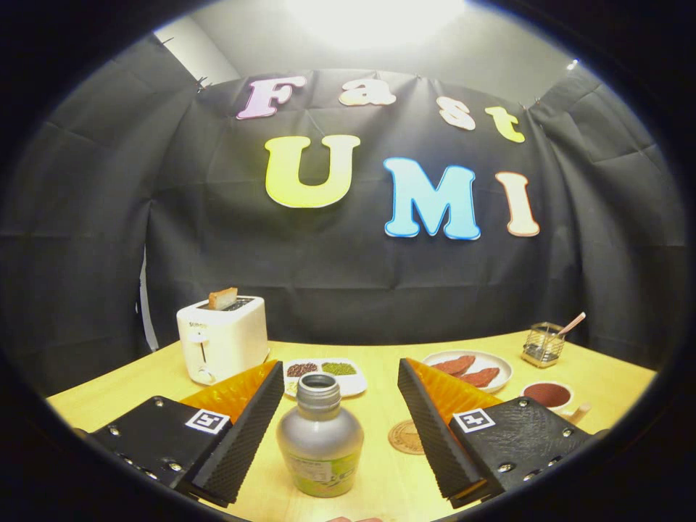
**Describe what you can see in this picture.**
A gripper reaches over a light wooden table holding a toaster with bread, an open bottle, dishes of food, a small wire basket and a mug, with colourful letters reading "Fast UMI" on a black cloth backdrop.

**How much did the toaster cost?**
I can't tell from the photo.

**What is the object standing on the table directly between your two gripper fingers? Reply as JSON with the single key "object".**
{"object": "bottle"}

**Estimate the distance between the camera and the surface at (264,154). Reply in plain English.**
The photo places the surface at (264,154) at a depth of 68.1 cm.

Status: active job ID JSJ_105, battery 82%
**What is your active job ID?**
JSJ_105

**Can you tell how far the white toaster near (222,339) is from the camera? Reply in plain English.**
The white toaster near (222,339) has a depth from the camera of 31.3 cm.

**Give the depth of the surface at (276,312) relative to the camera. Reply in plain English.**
From the look of it, the surface at (276,312) is 66.6 cm from the camera.

